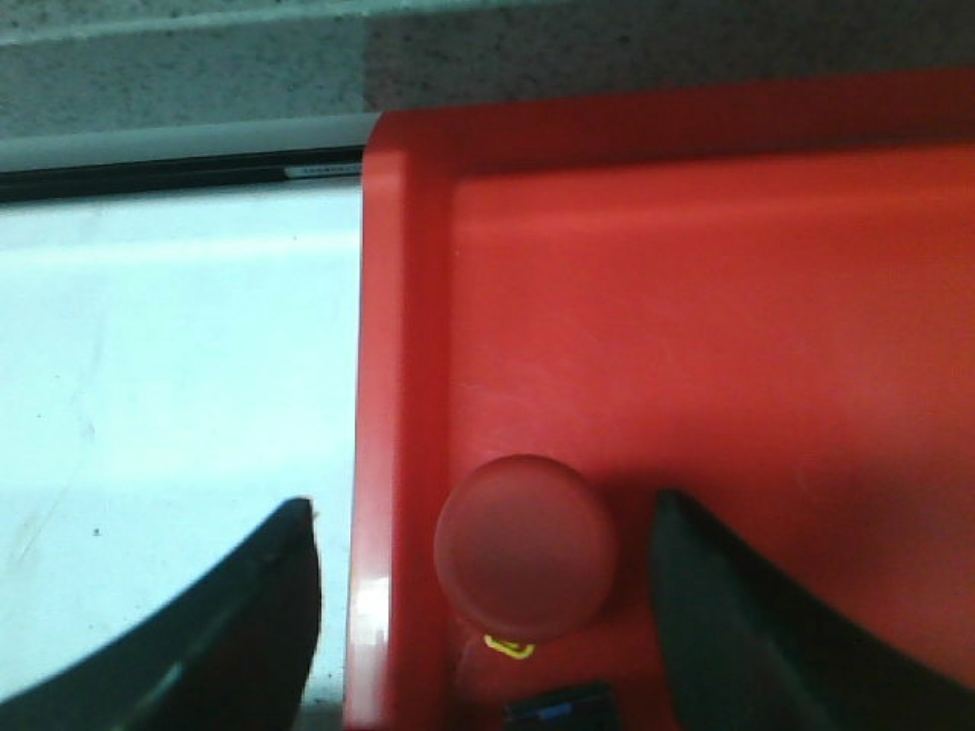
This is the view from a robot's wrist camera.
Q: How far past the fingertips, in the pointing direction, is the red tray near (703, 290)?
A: Something like 5.3 inches.
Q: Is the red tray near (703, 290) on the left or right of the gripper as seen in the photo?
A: Right.
